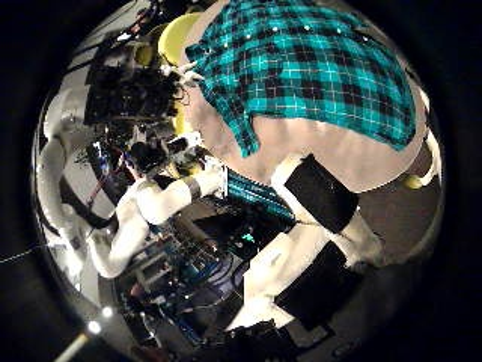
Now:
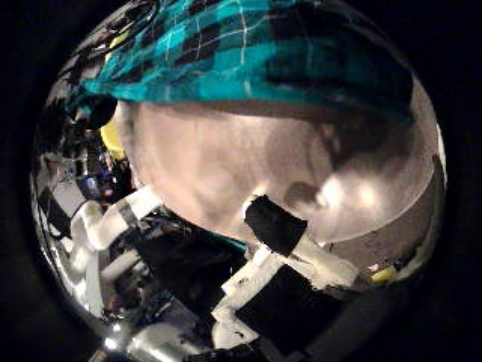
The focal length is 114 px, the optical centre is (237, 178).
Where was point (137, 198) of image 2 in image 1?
[203, 176]
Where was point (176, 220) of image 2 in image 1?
[233, 201]
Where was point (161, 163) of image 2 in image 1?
[277, 144]
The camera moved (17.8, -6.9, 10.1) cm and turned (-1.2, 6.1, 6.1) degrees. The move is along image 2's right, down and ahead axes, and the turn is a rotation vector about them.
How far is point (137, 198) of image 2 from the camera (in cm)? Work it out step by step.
Same point in image 1: (203, 176)
Lens distortion: too large to triangulate
Depth ≈ 32.0 cm
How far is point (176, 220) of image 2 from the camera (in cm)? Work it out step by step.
Same point in image 1: (233, 201)
Lens distortion: too large to triangulate
Depth ≈ 40.0 cm
